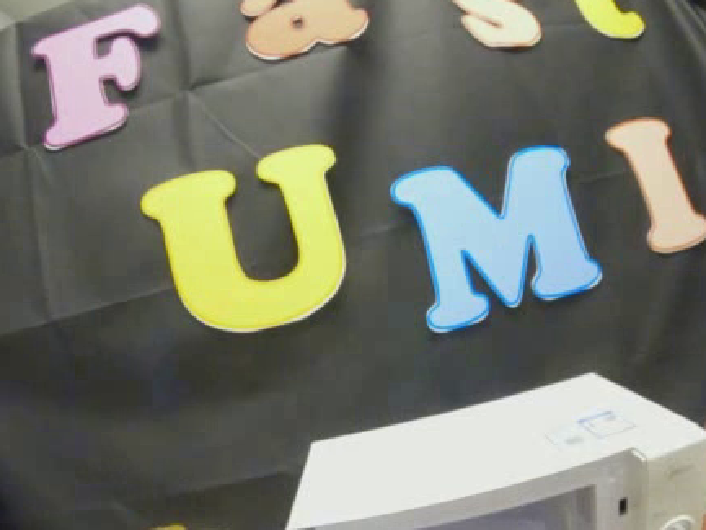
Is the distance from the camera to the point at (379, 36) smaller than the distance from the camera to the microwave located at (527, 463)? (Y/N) N
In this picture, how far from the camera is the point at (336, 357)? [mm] 866 millimetres
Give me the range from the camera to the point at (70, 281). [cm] 82.4 centimetres
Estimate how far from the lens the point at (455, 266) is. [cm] 91.1 centimetres
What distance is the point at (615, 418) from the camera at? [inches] 20.5 inches
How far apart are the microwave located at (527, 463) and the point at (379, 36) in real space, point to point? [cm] 93.6 centimetres
